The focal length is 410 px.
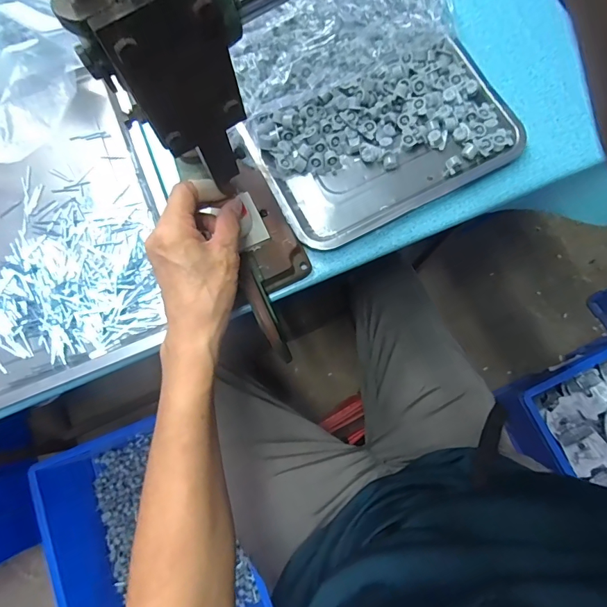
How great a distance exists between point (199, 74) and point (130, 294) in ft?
0.921

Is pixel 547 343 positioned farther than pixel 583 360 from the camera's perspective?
Yes

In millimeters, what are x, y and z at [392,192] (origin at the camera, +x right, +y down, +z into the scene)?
(102, -127, 463)

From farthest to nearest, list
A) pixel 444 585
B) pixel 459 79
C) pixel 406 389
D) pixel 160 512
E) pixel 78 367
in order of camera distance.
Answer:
pixel 406 389
pixel 459 79
pixel 78 367
pixel 160 512
pixel 444 585

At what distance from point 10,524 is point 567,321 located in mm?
1500

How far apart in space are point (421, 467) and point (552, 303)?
0.954 m

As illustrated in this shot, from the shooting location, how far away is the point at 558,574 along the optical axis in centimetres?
22.0

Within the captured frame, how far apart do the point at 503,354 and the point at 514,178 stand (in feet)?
2.678

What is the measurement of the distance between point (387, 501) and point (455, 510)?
0.342 ft

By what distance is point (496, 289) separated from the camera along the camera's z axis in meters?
1.152

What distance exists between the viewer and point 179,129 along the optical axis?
24.2 centimetres

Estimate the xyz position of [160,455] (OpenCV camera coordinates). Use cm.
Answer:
(-10.9, 11.6, 31.1)

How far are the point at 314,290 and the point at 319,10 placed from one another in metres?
0.761

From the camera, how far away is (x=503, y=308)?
115.2 cm

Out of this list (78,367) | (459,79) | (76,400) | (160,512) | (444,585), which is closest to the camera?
(444,585)

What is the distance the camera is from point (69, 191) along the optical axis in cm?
47.2

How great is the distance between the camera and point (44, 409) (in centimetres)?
108.2

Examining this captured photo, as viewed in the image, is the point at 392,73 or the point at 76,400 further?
the point at 76,400

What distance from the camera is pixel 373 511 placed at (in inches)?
17.54

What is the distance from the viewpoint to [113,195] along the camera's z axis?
473 mm

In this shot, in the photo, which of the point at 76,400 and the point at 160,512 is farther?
the point at 76,400

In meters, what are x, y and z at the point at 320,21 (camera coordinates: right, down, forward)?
(0.020, -0.335, 0.481)

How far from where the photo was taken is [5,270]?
17.47 inches
